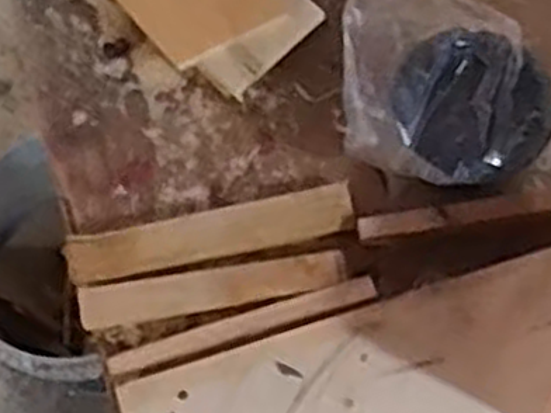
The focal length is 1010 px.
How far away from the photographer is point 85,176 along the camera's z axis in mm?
725

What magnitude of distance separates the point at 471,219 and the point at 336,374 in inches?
5.56

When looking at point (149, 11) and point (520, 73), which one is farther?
point (149, 11)

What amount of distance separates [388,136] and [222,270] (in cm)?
14.3

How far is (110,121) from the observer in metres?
0.742

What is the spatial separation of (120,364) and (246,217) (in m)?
0.133

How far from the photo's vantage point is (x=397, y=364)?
641 millimetres

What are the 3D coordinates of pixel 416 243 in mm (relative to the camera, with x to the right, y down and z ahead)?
(94, 25, 687)

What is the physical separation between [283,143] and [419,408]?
215mm

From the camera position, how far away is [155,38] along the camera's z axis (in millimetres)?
754

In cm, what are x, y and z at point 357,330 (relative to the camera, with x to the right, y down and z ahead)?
(5.2, 7.9, 65.5)

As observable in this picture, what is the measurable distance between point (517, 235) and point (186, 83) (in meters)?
0.260

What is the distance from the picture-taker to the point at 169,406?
637 millimetres

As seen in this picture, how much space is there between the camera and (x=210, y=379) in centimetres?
64.6

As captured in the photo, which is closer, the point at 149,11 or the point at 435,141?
the point at 435,141

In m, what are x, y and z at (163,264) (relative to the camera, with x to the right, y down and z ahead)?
(-0.077, 0.040, 0.690)

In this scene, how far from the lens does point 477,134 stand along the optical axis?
2.168 ft

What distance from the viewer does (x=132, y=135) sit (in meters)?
0.735

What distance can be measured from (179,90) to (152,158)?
5.7cm

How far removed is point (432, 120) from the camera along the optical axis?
0.662 meters
